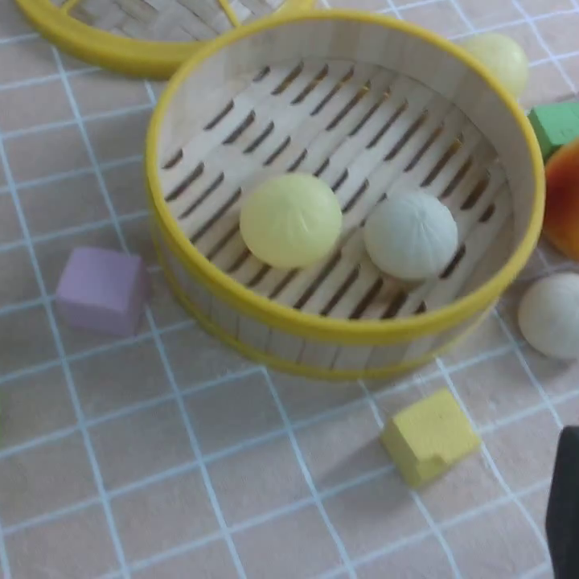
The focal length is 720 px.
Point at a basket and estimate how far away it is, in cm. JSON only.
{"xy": [330, 93], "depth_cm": 46.6}
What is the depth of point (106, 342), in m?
0.390
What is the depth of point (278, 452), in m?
0.376
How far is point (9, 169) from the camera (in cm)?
43.2
